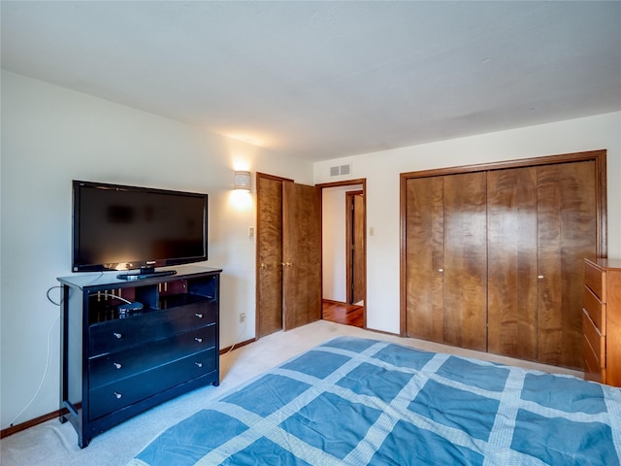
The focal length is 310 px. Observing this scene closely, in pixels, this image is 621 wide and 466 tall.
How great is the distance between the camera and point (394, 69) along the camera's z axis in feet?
6.67

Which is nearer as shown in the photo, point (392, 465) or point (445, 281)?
point (392, 465)

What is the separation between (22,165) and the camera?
6.83ft

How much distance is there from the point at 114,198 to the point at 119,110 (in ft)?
2.88

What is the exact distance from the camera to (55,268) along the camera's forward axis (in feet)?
7.27

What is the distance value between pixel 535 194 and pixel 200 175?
3439 millimetres

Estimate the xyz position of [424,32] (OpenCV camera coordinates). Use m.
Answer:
(0.62, -1.08, 1.66)

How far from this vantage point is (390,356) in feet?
5.79

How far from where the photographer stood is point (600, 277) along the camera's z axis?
2.08m

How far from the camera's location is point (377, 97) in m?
2.46

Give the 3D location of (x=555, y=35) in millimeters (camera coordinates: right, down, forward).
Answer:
(1346, -1085, 1684)

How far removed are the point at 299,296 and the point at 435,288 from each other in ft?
5.86

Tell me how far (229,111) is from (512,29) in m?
2.09

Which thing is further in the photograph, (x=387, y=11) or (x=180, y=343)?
(x=180, y=343)

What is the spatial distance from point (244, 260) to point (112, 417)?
1.92m

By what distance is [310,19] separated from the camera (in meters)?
1.55

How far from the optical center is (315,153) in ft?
13.9

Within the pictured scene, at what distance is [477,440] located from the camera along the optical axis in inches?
41.2

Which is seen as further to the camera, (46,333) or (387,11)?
(46,333)

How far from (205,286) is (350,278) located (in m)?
3.51

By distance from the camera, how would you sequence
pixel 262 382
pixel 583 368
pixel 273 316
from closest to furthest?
pixel 262 382 → pixel 583 368 → pixel 273 316

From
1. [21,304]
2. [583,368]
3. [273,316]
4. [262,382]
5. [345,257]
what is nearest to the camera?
[262,382]

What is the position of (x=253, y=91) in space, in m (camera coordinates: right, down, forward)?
(-0.43, -1.07, 2.33)
